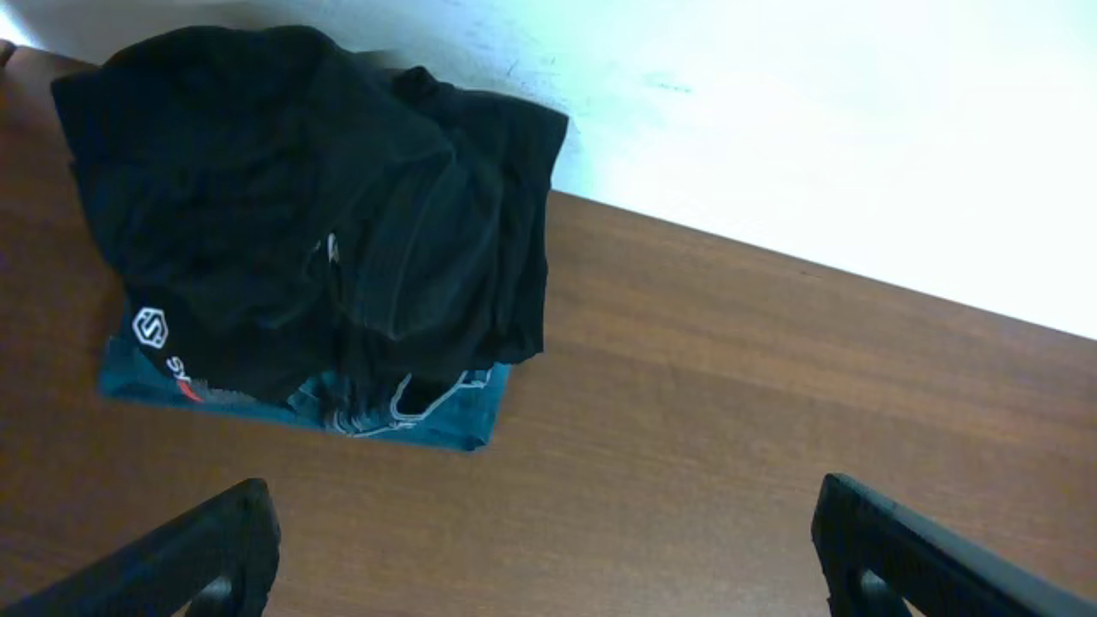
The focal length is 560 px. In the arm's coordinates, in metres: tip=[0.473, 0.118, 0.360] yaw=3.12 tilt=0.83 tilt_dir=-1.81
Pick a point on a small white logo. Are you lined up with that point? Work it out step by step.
Small white logo: at (149, 323)
Where the gripper would land if lowered vertically: (441, 509)
Error right in the image ≈ -0.177 m
Error up in the image ≈ 0.097 m
Image right, in the arm's axes = (cos(yaw), sin(yaw)) = (cos(3.12), sin(3.12)) = (-1.000, 0.022)
Image up, in the arm's axes = (-sin(yaw), cos(yaw)) = (-0.022, -1.000)
Move = error right · image right + error up · image up = -0.177 · (-1.000, 0.022) + 0.097 · (-0.022, -1.000) = (0.175, -0.101) m
Target = tip + move = (0.473, 0.118) + (0.175, -0.101) = (0.648, 0.017) m
Length of the move = √(0.175² + (-0.101)²) = 0.202 m
Lined up (within 0.02 m)? 0.202 ≥ 0.02, so no
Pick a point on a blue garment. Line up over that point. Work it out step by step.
Blue garment: at (451, 425)
Where the gripper would land if lowered vertically: (441, 509)
Error right in the image ≈ 0.001 m
Error up in the image ≈ 0.059 m
Image right, in the arm's axes = (cos(yaw), sin(yaw)) = (cos(3.12), sin(3.12)) = (-1.000, 0.022)
Image up, in the arm's axes = (-sin(yaw), cos(yaw)) = (-0.022, -1.000)
Move = error right · image right + error up · image up = 0.001 · (-1.000, 0.022) + 0.059 · (-0.022, -1.000) = (-0.002, -0.059) m
Target = tip + move = (0.473, 0.118) + (-0.002, -0.059) = (0.471, 0.059) m
Length of the move = √((-0.002)² + (-0.059)²) = 0.059 m
Lined up before moving (within 0.02 m)? 0.059 ≥ 0.02, so no
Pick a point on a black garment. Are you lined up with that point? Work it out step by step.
Black garment: at (257, 146)
Where the gripper would land if lowered vertically: (441, 509)
Error right in the image ≈ -0.116 m
Error up in the image ≈ 0.176 m
Image right, in the arm's axes = (cos(yaw), sin(yaw)) = (cos(3.12), sin(3.12)) = (-1.000, 0.022)
Image up, in the arm's axes = (-sin(yaw), cos(yaw)) = (-0.022, -1.000)
Move = error right · image right + error up · image up = -0.116 · (-1.000, 0.022) + 0.176 · (-0.022, -1.000) = (0.112, -0.179) m
Target = tip + move = (0.473, 0.118) + (0.112, -0.179) = (0.585, -0.061) m
Length of the move = √(0.112² + (-0.179)²) = 0.211 m
Lined up (within 0.02 m)? 0.211 ≥ 0.02, so no
